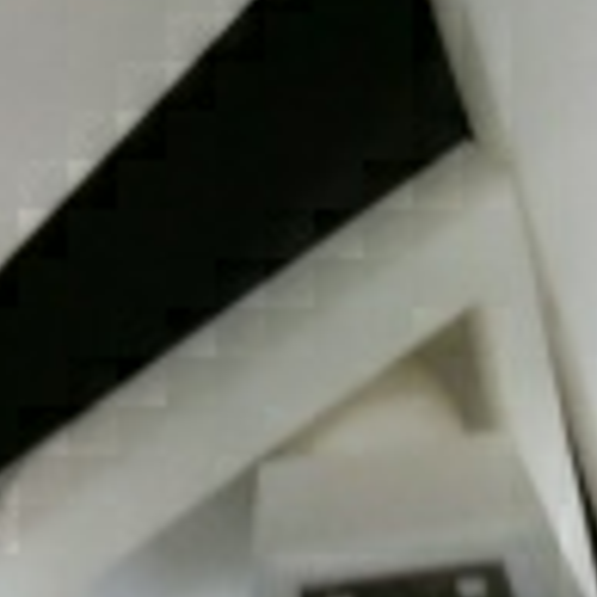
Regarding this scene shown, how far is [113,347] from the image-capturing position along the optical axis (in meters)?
0.141

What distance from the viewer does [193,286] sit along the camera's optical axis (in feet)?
0.462

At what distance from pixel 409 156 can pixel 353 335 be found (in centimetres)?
4.3

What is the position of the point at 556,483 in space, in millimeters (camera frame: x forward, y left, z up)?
(118, -32, -13)

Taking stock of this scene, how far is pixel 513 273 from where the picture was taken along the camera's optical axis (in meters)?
0.112

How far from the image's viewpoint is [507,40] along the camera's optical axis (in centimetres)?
10.9

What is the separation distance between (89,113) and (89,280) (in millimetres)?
34

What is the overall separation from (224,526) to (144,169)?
3.1 cm

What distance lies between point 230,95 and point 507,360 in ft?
0.152

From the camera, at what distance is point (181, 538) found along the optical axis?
141 mm

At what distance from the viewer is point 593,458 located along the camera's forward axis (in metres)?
0.116

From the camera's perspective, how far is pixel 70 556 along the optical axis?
10.5cm

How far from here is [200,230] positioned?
0.140 metres

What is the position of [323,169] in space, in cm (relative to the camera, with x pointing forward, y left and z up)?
(13.9, -0.4, 1.0)

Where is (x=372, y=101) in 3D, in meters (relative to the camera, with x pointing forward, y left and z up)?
(0.139, -0.011, 0.016)

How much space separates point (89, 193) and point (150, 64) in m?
0.034

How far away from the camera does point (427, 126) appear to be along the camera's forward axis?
0.139 m
